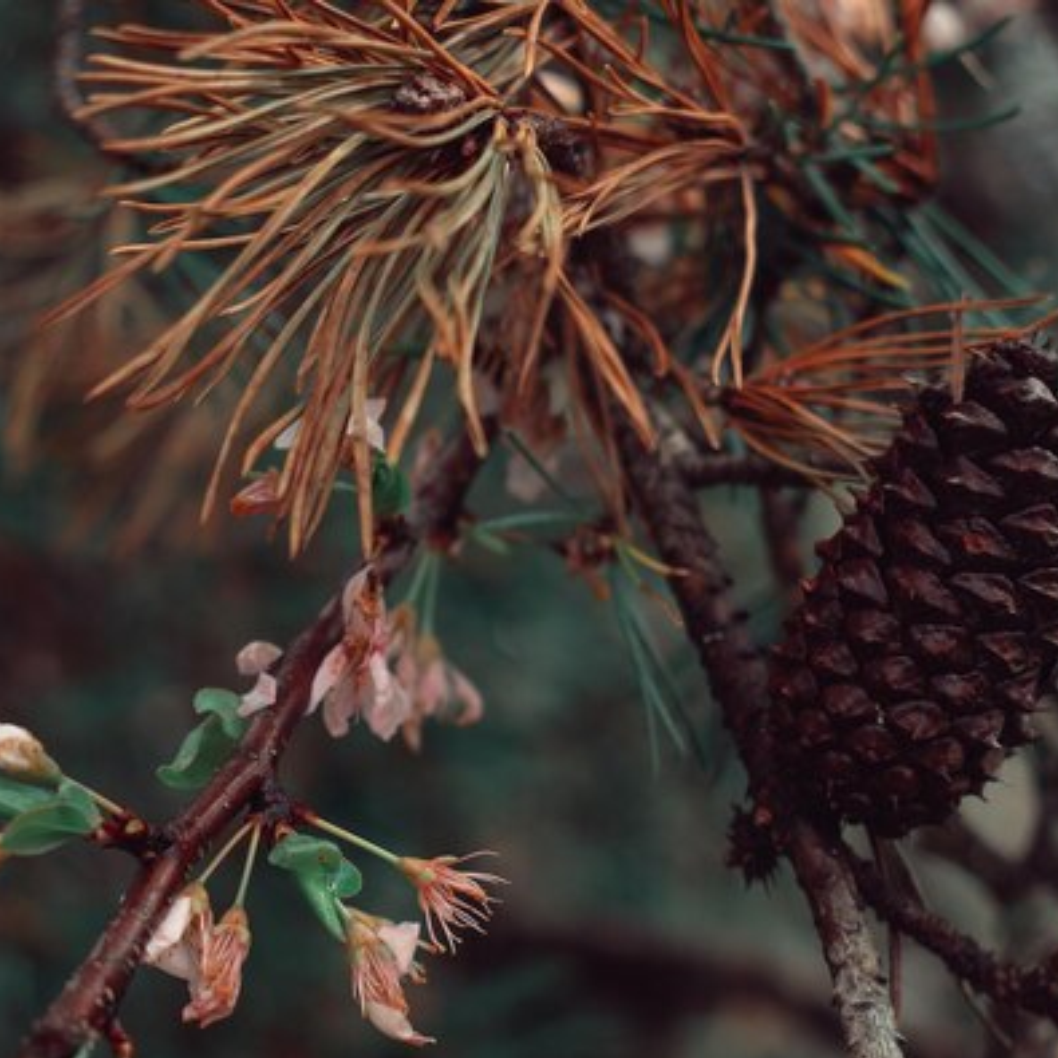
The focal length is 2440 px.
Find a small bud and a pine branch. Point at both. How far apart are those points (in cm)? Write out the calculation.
Small bud: pixel (220, 970), depth ≈ 33.1 cm
Pine branch: pixel (995, 970), depth ≈ 35.7 cm
Gap in the image plane ≈ 10.9 cm
Depth gap = 35.7 - 33.1 = 2.6 cm
Total distance = sqrt(gap in the image plane^2 + depth gap^2) = sqrt(10.9^2 + 2.6^2) = 11.2 cm
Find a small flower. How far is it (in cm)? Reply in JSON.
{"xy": [360, 665], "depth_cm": 35.3}
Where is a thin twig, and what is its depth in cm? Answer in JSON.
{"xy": [210, 812], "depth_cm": 33.8}
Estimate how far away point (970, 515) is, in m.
0.35
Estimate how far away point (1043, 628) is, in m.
0.35
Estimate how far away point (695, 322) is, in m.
0.46
